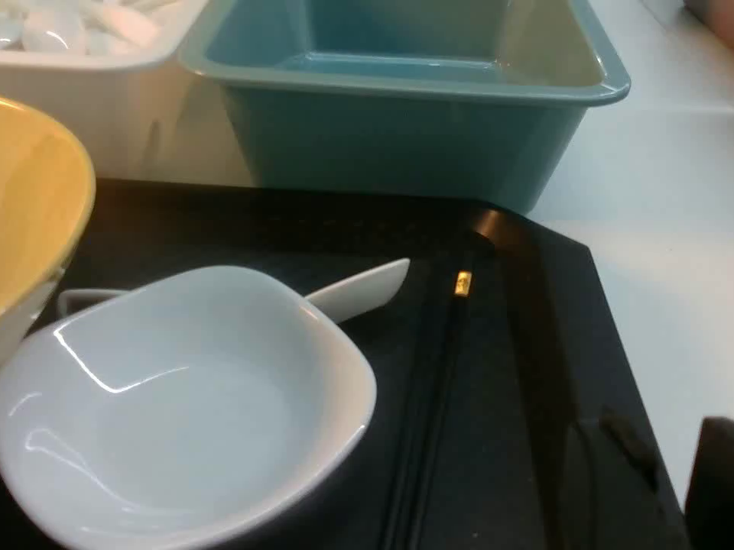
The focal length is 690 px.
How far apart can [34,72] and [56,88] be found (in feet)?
0.04

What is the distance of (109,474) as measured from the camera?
26.3 centimetres

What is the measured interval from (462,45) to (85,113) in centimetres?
33.9

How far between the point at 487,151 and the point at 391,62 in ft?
0.84

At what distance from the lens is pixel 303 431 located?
284mm

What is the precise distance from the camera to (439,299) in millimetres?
359

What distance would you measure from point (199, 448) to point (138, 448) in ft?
0.08

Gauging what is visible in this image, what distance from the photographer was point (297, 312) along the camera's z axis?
0.31m

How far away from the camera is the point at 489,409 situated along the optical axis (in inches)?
11.83

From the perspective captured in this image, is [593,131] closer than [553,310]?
No

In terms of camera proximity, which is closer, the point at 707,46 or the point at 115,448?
the point at 115,448

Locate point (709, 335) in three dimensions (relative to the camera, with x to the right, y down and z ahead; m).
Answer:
(0.174, 0.031, 0.345)

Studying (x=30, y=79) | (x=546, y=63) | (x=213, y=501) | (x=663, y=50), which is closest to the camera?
(x=213, y=501)

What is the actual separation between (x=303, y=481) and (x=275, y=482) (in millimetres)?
28

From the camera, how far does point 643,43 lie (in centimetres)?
68.4

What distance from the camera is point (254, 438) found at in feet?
0.93

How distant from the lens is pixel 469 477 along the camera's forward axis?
10.72 inches

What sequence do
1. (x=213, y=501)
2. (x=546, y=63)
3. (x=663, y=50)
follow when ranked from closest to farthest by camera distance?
(x=213, y=501), (x=546, y=63), (x=663, y=50)

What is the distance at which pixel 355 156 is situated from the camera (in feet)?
1.31

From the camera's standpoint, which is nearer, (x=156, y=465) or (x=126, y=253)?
(x=156, y=465)

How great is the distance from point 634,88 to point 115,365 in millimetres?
490

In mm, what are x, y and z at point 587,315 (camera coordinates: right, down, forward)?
(103, 19, 320)

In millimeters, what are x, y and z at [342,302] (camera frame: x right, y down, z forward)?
(-12, 13, 333)
